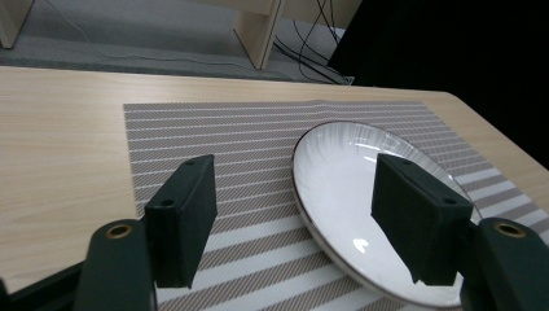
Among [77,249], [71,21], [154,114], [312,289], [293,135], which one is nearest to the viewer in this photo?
[77,249]

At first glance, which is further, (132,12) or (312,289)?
(132,12)

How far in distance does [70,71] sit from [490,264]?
13.41 inches

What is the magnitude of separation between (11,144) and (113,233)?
205 mm

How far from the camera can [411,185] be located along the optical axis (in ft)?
0.27

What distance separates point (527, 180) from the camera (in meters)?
0.40

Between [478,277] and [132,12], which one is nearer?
[478,277]

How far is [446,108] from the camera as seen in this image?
0.49 metres

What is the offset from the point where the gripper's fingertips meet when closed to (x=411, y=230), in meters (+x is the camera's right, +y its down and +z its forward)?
(0.030, 0.014, -0.033)

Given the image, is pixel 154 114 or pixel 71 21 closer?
pixel 154 114

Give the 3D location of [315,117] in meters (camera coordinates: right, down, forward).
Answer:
(0.050, -0.048, 0.347)

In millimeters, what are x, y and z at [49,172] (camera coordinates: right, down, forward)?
(-158, 12, 196)

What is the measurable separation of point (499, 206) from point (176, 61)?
4.976ft

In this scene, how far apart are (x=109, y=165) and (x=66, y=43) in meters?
1.49

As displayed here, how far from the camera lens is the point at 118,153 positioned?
8.84 inches

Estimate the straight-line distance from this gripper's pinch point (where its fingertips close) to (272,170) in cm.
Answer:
15.0

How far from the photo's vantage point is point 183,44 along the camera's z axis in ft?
5.40

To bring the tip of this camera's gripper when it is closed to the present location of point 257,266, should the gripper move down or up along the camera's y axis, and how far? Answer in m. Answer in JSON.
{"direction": "down", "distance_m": 0.069}

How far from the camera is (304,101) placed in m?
0.36

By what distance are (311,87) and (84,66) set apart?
1.27m

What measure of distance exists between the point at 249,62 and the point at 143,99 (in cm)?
154.6

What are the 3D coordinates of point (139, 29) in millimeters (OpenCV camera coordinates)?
(-780, -729, 1608)

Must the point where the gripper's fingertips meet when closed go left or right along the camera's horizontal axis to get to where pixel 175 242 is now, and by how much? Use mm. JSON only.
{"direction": "left", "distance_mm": 34}

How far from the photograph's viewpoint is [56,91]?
249 millimetres

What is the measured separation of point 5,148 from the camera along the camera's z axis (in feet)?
0.65

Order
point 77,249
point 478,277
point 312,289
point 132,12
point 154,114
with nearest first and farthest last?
point 478,277
point 77,249
point 312,289
point 154,114
point 132,12

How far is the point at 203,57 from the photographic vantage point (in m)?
1.61
